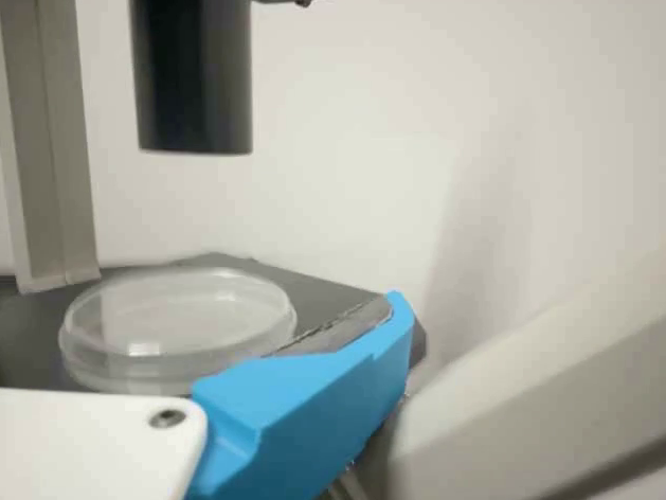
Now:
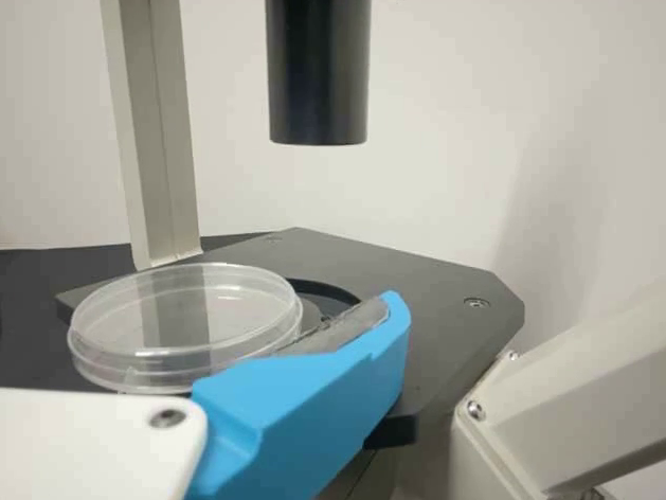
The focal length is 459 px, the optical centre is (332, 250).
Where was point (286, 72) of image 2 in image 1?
[151, 70]
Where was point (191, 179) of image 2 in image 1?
[87, 191]
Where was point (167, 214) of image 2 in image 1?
[56, 230]
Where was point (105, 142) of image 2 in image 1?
hidden
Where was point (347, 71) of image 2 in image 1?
[224, 71]
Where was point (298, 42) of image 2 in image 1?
[162, 36]
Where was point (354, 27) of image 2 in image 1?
[230, 19]
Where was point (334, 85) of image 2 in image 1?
[208, 86]
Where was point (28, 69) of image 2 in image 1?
out of view
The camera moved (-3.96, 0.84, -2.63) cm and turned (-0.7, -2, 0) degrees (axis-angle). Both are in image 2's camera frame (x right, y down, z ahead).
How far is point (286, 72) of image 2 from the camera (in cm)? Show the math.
In image 1: (151, 70)
Lens distortion: small
Corrected for the turn = (151, 70) rotated by (0.7, 2, 0) degrees = (168, 66)
Shift in x = 168 - 286 = -118 px
Pixels from centre = 168 - 332 = -164 px
Depth = (focal length · move right - pixels from centre · move ahead) / shift = (459 · (-3.96) - (-164) · (-2.63)) / (-118) = (-1817.64 - 431.32) / (-118) = -2248.96 / (-118) = 19.1 cm
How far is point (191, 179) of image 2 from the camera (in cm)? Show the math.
In image 1: (87, 191)
Lens distortion: small
Corrected for the turn = (87, 191) rotated by (0.7, 2, 0) degrees = (107, 186)
Shift in x = 107 - 191 = -84 px
Pixels from centre = 107 - 332 = -225 px
Depth = (focal length · move right - pixels from centre · move ahead) / shift = (459 · (-3.96) - (-225) · (-2.63)) / (-84) = (-1817.64 - 591.75) / (-84) = -2409.39 / (-84) = 28.7 cm
